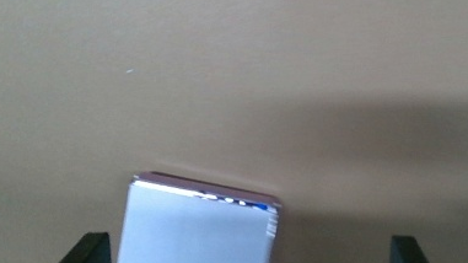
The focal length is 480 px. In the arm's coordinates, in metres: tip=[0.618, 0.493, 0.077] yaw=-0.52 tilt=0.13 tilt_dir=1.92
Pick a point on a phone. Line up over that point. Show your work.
Phone: pixel (198, 239)
Where the gripper would land: (280, 185)
Gap right in the image ≈ -0.039 m
Gap up in the image ≈ -0.022 m
Image right, in the arm's axes = (cos(yaw), sin(yaw)) = (cos(-0.52), sin(-0.52)) = (0.868, -0.497)
Image up, in the arm's axes = (-sin(yaw), cos(yaw)) = (0.497, 0.868)
Move = gap right × image right + gap up × image up = -0.039 × (0.868, -0.497) + (-0.022) × (0.497, 0.868) = (-0.045, 0.000) m
Goal = tip + move = (0.618, 0.493) + (-0.045, 0.000) = (0.573, 0.493) m
Length of the move = √((-0.045)² + 0.000²) = 0.045 m
Lined up before moving (within 0.02 m)? 0.045 ≥ 0.02, so no
